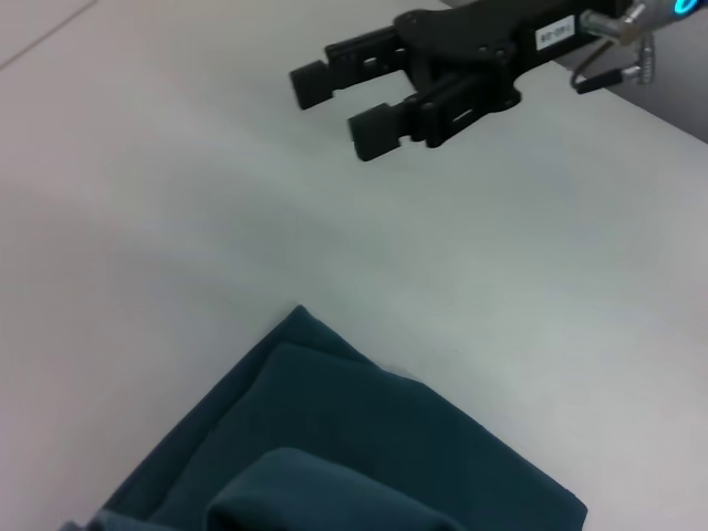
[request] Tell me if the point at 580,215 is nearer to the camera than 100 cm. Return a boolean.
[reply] true
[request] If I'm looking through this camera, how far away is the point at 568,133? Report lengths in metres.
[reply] Roughly 0.620 m from the viewpoint.
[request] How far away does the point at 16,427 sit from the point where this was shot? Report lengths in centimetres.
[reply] 37.1 cm, roughly.
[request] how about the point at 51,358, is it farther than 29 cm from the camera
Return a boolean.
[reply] true
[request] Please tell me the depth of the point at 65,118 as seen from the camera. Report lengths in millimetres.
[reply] The depth is 495 mm.
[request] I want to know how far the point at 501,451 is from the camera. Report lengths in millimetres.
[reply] Estimated at 407 mm.
